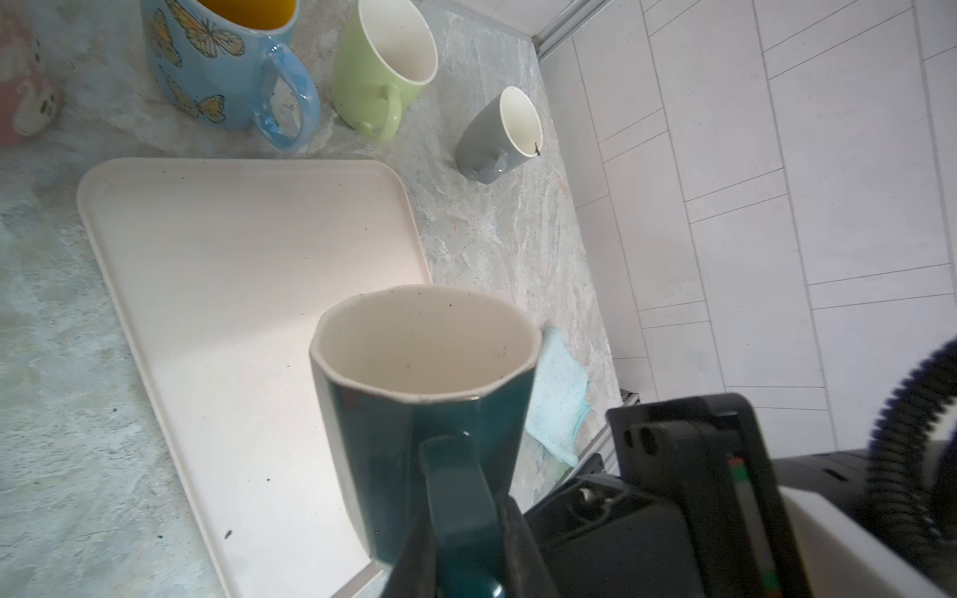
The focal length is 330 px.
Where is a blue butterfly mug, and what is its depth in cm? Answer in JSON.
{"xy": [221, 55], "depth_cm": 22.3}
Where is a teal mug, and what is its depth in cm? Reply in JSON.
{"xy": [403, 447], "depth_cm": 9.7}
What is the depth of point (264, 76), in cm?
25.3
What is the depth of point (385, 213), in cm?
38.9
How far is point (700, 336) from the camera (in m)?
0.647
